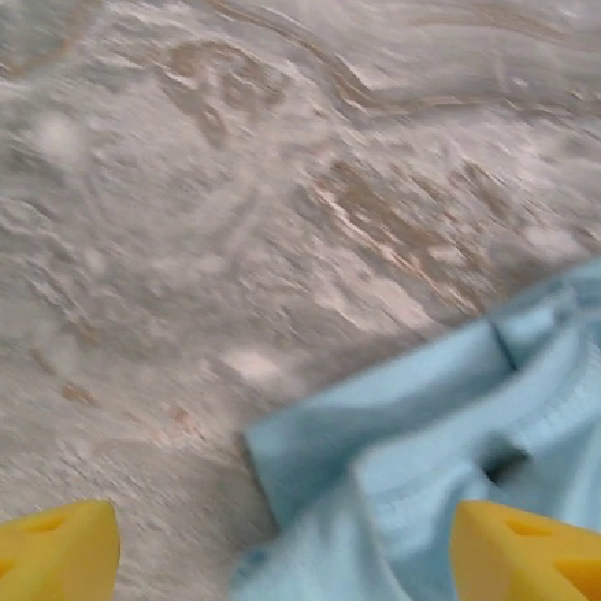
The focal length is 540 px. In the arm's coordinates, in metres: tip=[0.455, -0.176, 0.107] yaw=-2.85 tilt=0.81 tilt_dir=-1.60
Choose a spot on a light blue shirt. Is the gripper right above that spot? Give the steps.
Light blue shirt: pixel (489, 411)
Spot straight below the gripper: (199, 518)
Error right in the image ≈ 0.096 m
Error up in the image ≈ 0.036 m
Image right, in the arm's axes = (cos(yaw), sin(yaw)) = (cos(-2.85), sin(-2.85)) = (-0.958, -0.287)
Image up, in the arm's axes = (-sin(yaw), cos(yaw)) = (0.287, -0.958)
Move = error right × image right + error up × image up = 0.096 × (-0.958, -0.287) + 0.036 × (0.287, -0.958) = (-0.082, -0.062) m
New position = tip + move = (0.455, -0.176) + (-0.082, -0.062) = (0.373, -0.238) m
Distance to move = √((-0.082)² + (-0.062)²) = 0.103 m
Lined up (within 0.02 m)? 0.103 ≥ 0.02, so no
